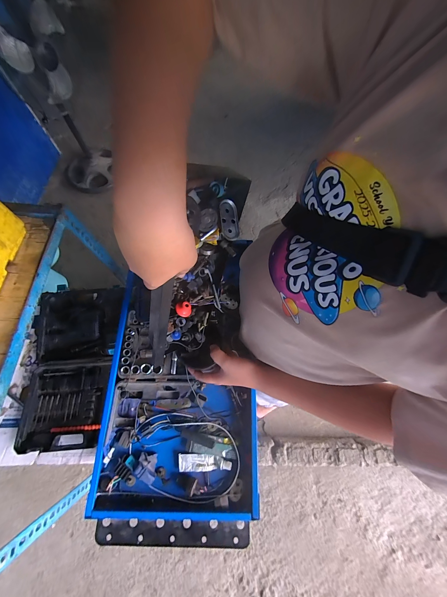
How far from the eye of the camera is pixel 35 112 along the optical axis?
1177mm

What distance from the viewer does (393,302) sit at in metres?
0.17

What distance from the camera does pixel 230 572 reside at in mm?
995

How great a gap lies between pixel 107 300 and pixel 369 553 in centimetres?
161.0

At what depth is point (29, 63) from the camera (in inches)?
35.77

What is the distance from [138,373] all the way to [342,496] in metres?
1.21

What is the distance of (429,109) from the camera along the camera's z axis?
0.432 ft

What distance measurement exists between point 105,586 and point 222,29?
5.623 feet

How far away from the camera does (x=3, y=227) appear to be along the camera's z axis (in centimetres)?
37.1

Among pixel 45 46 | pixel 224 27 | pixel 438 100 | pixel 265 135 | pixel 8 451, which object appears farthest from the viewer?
pixel 265 135

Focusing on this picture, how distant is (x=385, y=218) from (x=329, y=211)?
0.05 meters

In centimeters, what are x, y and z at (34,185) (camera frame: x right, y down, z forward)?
(-115.1, -68.8, 137.9)

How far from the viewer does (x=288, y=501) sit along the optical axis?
1.06 m

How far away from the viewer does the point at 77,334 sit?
0.88 metres

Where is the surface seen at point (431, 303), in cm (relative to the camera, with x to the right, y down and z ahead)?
(14.3, 0.3, 15.5)

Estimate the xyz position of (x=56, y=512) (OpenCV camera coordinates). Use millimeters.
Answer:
(-351, 447, 475)

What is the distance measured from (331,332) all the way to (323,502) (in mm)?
1295

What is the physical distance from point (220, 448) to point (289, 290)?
16.91 inches

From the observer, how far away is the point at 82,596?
0.95 metres

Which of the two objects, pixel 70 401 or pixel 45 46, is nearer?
pixel 70 401

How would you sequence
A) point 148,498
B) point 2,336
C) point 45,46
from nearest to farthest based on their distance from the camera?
point 2,336 → point 148,498 → point 45,46

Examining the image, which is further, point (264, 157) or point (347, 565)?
point (264, 157)
